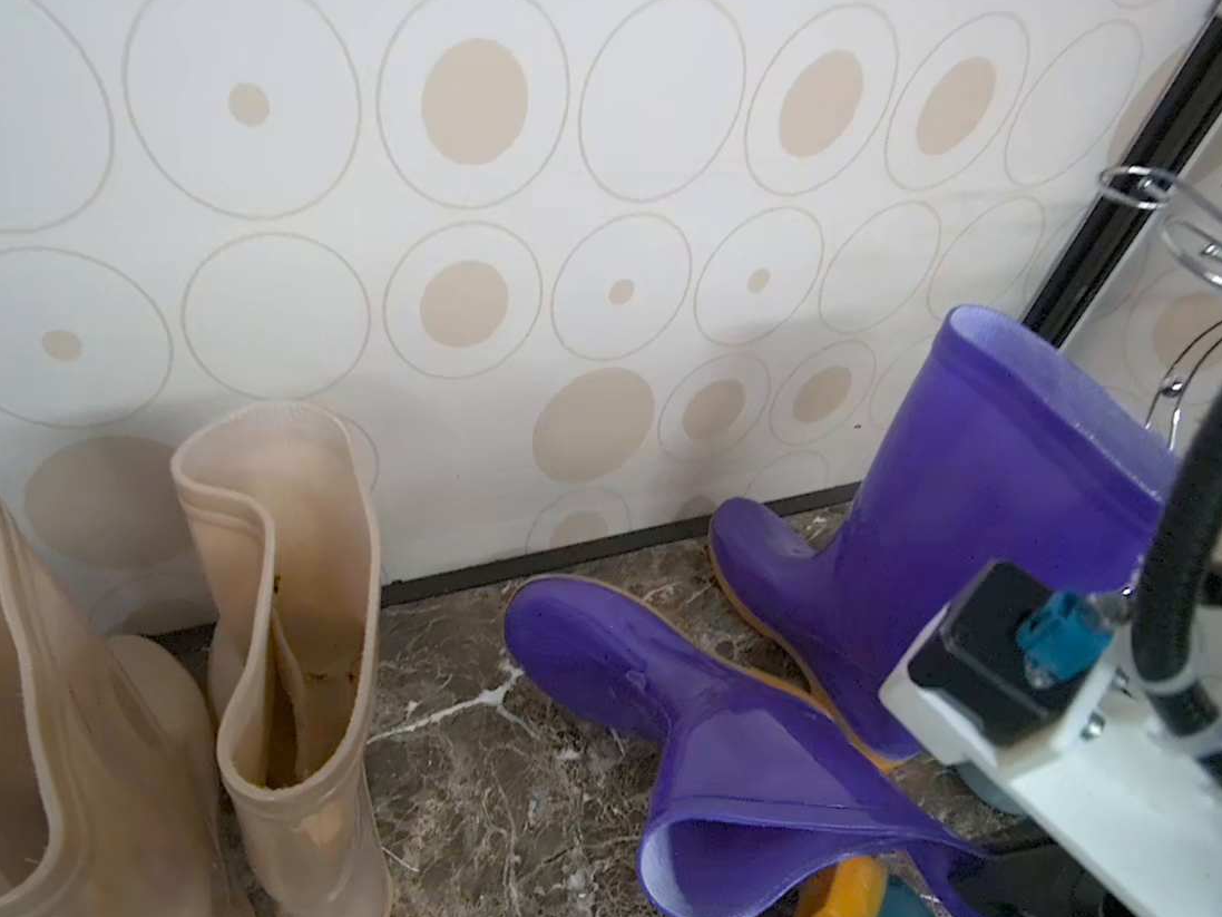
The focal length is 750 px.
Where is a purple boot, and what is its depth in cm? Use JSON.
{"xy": [1017, 468], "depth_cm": 38.0}
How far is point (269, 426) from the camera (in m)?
0.291
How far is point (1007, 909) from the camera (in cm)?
23.9
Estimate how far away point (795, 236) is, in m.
0.533
